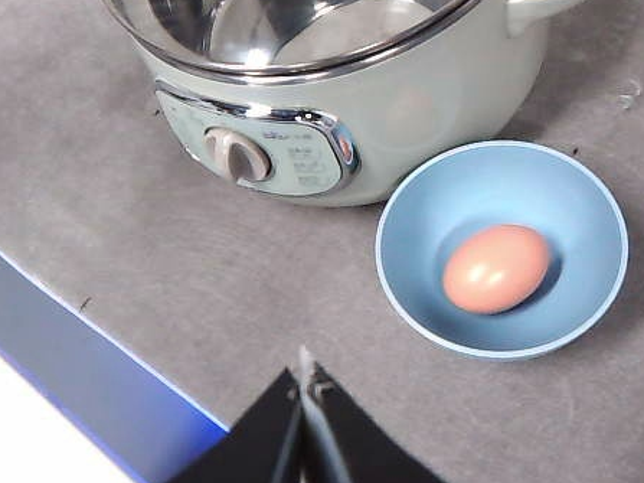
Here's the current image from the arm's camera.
Operator: Does the width of the egg exceed 100mm? Yes or no?
Robot: No.
Operator: How much is the distance from the egg at 497,268 to the blue bowl at 477,186?
Robot: About 54mm.
